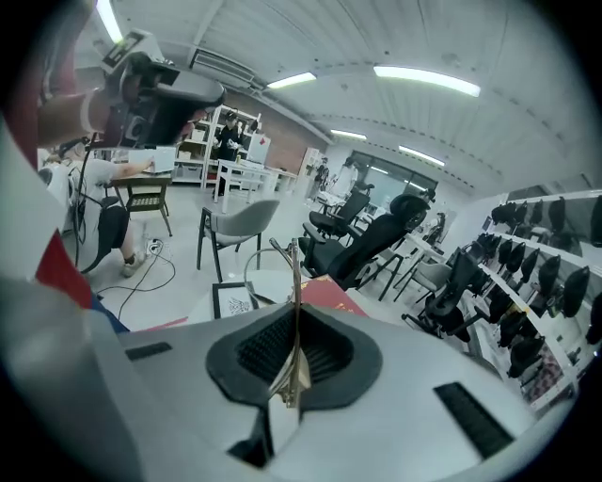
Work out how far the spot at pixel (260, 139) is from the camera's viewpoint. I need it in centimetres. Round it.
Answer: Roughly 320 cm from the viewpoint.
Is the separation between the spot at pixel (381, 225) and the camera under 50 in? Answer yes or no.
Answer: yes
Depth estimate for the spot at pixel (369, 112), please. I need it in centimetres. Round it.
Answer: Somewhere near 248 cm.
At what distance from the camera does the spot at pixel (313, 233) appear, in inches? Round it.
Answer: About 40 in from the camera.
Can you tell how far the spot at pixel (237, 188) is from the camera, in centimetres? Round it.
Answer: Looks like 368 cm.
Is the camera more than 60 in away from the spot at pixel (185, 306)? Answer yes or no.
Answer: no
